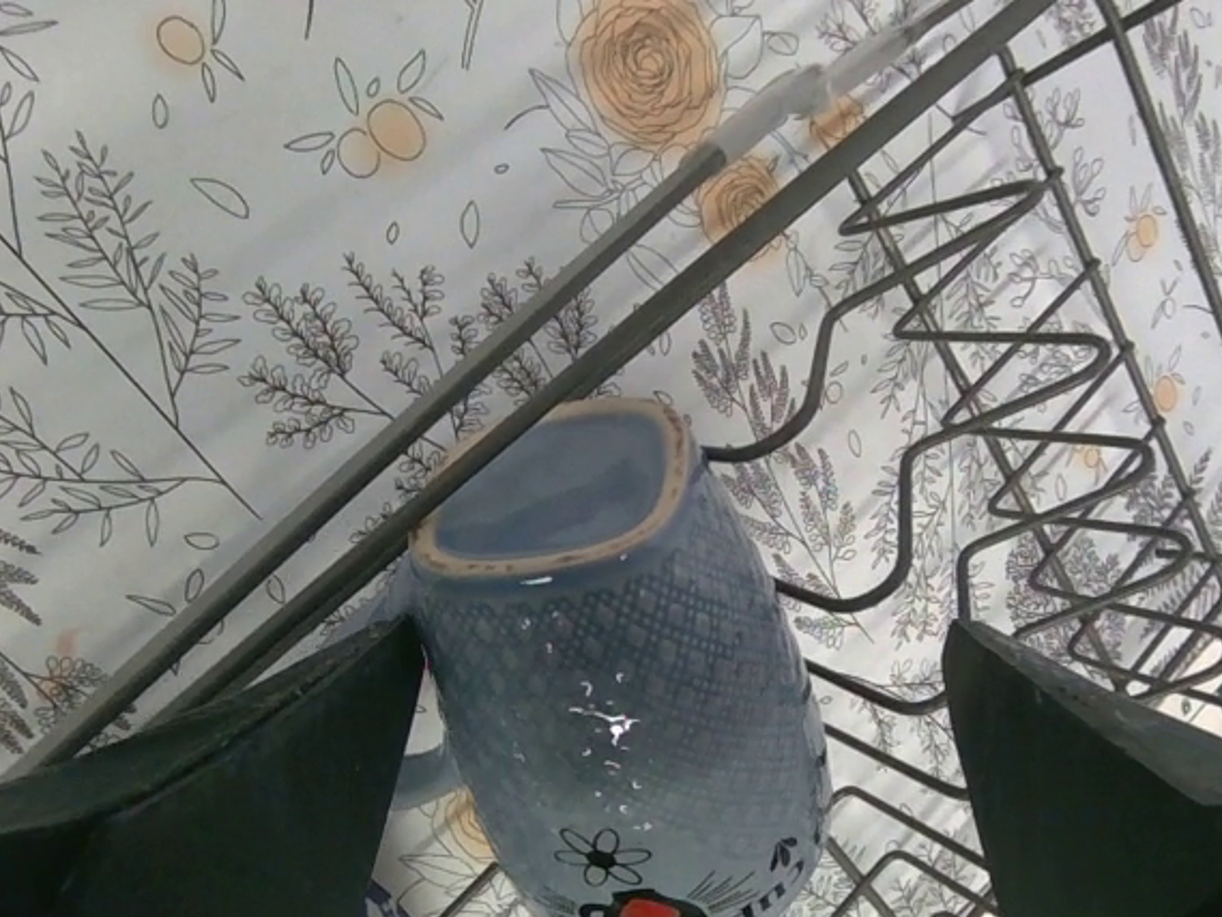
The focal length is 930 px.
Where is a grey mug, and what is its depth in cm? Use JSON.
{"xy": [630, 688], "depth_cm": 13.3}
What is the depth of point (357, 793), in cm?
12.2
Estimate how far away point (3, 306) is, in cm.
17.2
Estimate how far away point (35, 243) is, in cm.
17.3
